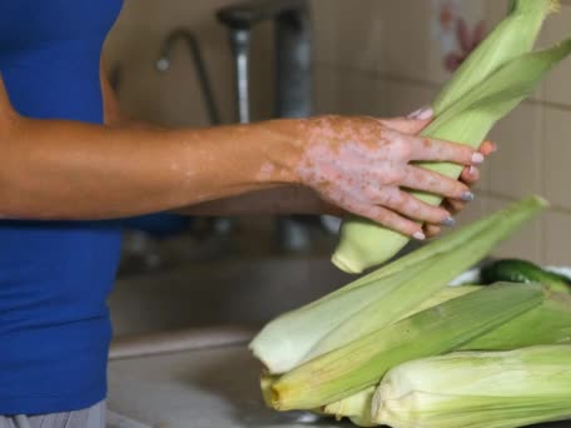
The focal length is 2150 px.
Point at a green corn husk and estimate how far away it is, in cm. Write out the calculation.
Position in the image: (385, 292)
Edges: (259, 359), (545, 202)
Size in the image = sqrt((545 - 259)**2 + (359 - 202)**2) = 326 px
Actual size ~ 30.2 cm
Depth = focal length * actual size / size in the image = 2150 * 30.2 / 326 = 199.2 cm
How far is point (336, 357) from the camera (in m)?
1.939
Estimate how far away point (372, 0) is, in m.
2.915
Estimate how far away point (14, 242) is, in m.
1.844
